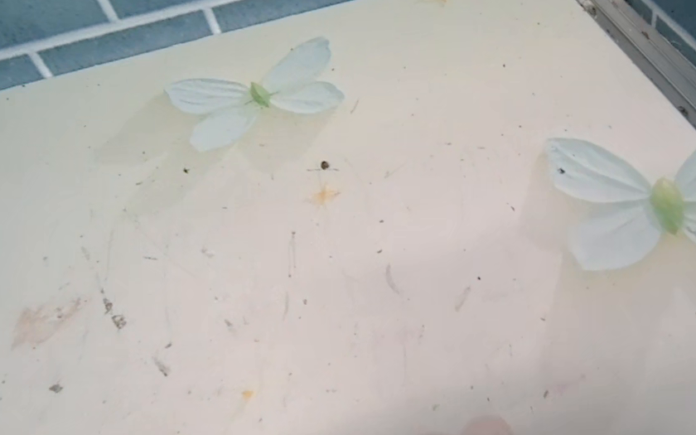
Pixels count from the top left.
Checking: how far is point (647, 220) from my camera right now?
0.215 meters.

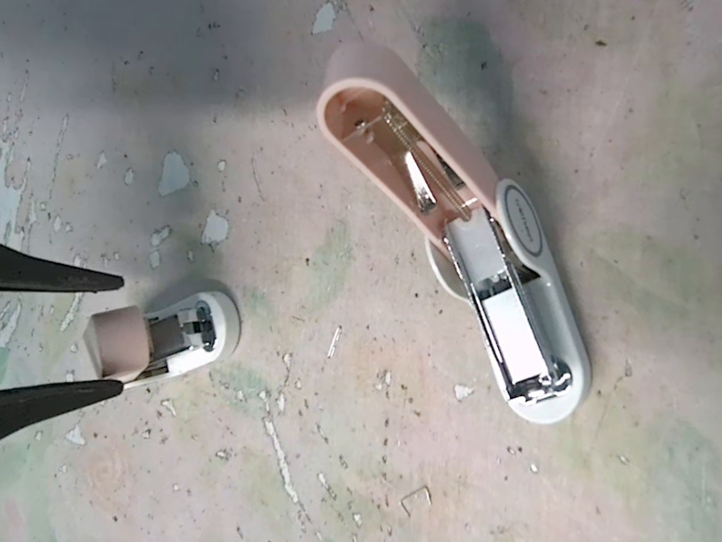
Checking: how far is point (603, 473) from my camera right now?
0.179 meters.

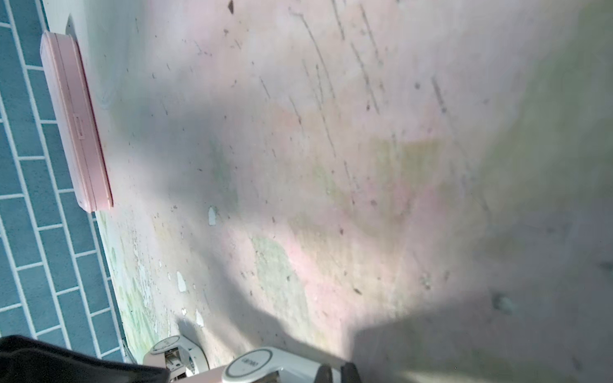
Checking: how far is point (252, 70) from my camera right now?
0.115 meters.

